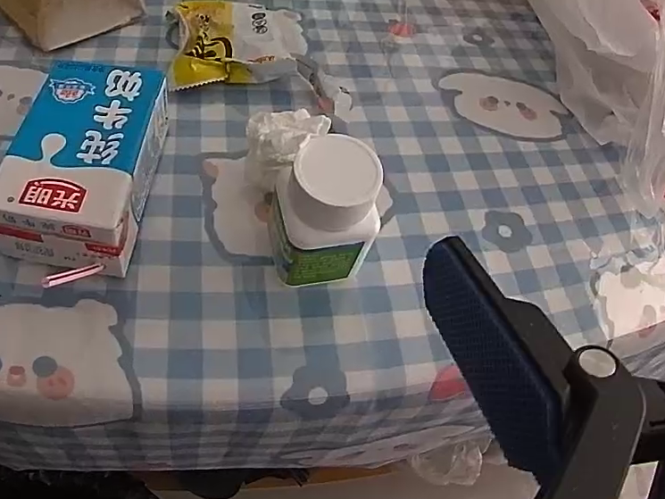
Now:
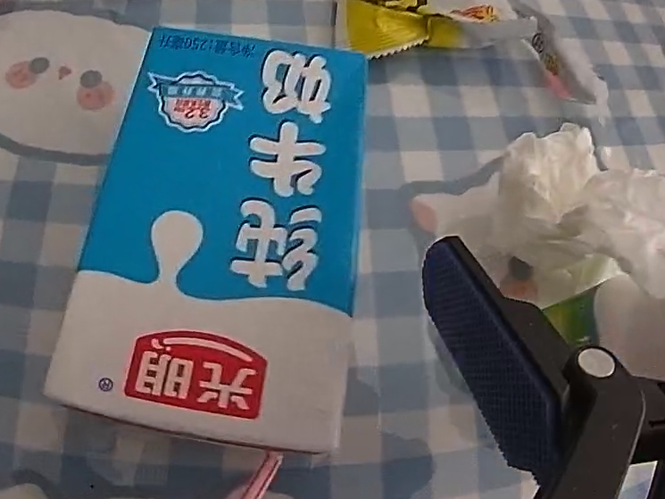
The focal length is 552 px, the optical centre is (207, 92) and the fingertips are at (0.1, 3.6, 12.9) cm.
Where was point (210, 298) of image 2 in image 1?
[64, 167]
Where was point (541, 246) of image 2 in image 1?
[269, 174]
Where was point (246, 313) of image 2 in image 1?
[80, 172]
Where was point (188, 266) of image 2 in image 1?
[56, 154]
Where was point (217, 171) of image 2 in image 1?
[77, 119]
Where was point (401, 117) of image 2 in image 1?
[205, 120]
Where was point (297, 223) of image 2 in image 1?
[111, 139]
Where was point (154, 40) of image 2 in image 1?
[55, 65]
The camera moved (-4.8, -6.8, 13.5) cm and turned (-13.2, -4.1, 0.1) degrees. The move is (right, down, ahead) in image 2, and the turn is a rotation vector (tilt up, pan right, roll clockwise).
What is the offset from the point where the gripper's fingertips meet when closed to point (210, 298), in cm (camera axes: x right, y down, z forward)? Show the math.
In image 1: (64, 167)
Lens distortion: small
Without the rotation = (64, 167) rotated by (13.2, 4.1, -0.1) degrees = (106, 39)
Disparity in y = 39 - 298 = -259 px
Pixels from centre = 39 - 92 = -53 px
Depth = (focal length · move down - pixels from centre · move ahead) / disparity = (552 · (-6.8) - (-53) · 13.5) / (-259) = (-3753.6 - (-715.5)) / (-259) = -3038.1 / (-259) = 11.7 cm
Right of the camera ≈ 0.1 cm
Down from the camera ≈ 4.6 cm
Offset = (right, down, depth) - fingertips = (0.1, 4.6, 11.7) - (0.1, 3.6, 12.9) = (0.0, 1.0, -1.2) cm
Between the fingers? yes
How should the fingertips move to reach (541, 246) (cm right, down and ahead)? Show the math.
In image 1: (269, 174)
Lens distortion: too large to triangulate
Estimated depth ≈ 13.7 cm
Right of the camera ≈ 9.9 cm
Down from the camera ≈ 4.6 cm
Offset = (right, down, depth) - fingertips = (9.9, 4.6, 13.7) - (0.1, 3.6, 12.9) = (9.8, 1.0, 0.8) cm
Between the fingers? no
